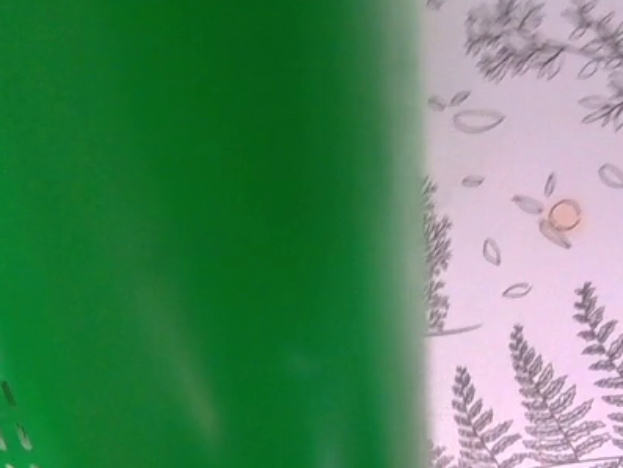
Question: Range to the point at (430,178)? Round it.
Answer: 15 cm

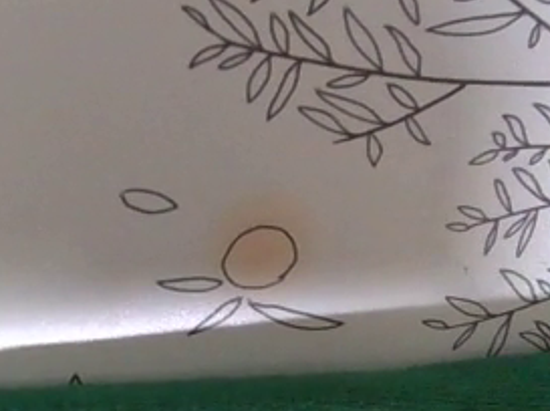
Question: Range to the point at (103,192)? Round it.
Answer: 8 cm

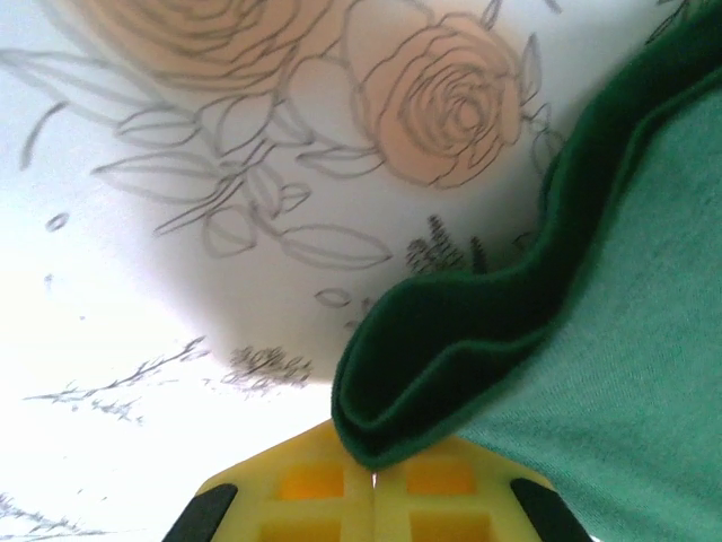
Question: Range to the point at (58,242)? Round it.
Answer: 7 cm

